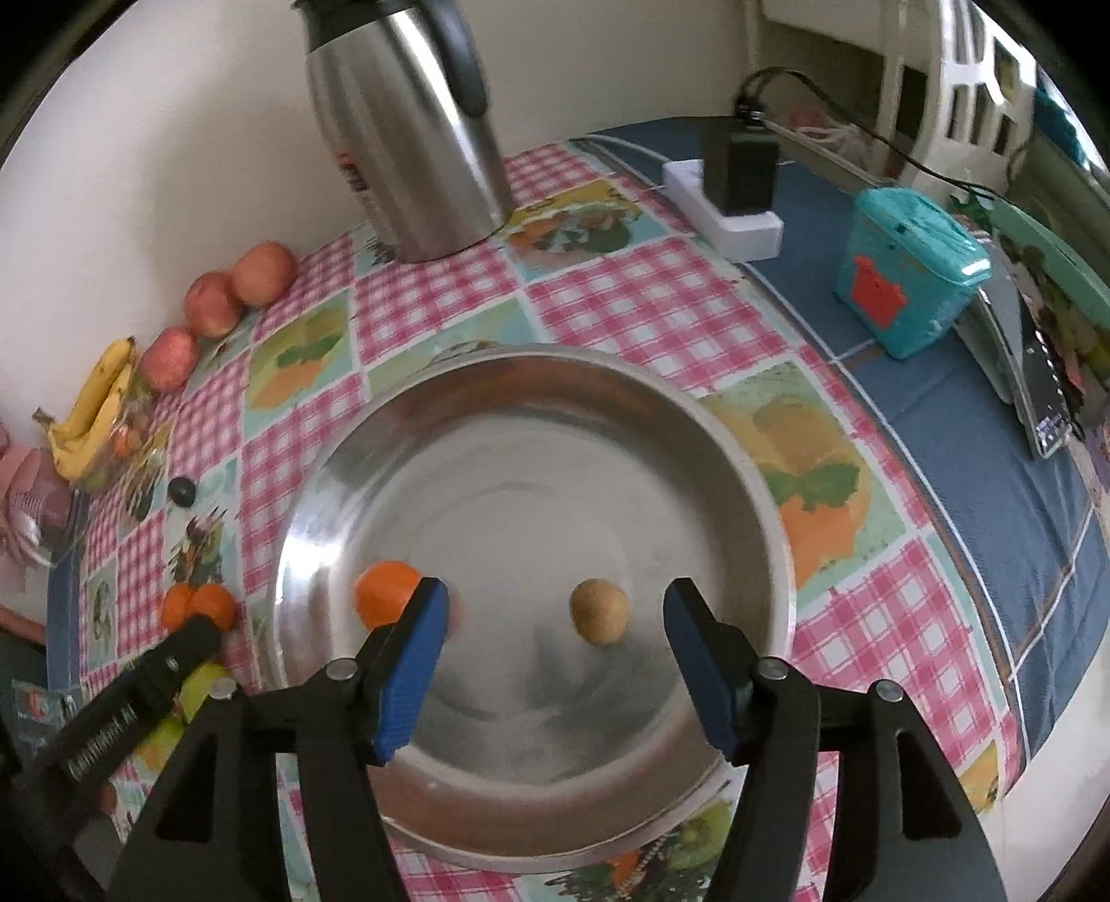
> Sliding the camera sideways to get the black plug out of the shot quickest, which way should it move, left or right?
left
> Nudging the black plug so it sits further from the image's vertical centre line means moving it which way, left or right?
right
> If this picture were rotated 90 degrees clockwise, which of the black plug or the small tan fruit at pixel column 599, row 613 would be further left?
the small tan fruit
